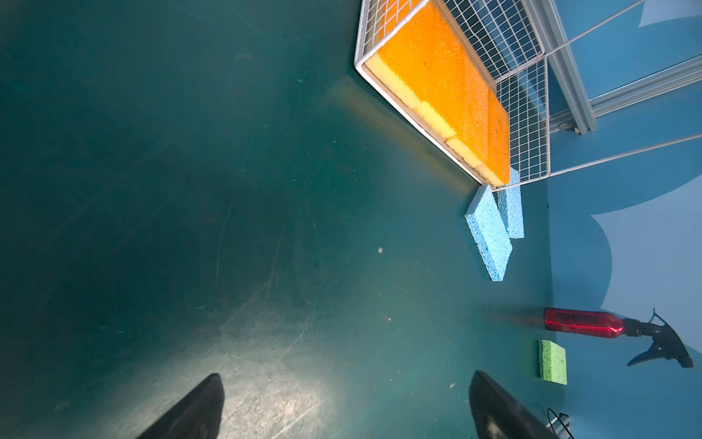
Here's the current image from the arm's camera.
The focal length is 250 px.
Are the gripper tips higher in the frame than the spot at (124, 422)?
Yes.

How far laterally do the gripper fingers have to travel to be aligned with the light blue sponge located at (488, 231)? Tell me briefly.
About 208 millimetres to the right.

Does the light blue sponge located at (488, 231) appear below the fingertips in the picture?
No.

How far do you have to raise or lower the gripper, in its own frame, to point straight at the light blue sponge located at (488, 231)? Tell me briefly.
Move the gripper 59 millimetres down.

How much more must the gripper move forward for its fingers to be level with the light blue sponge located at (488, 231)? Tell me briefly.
About 258 millimetres along the axis.

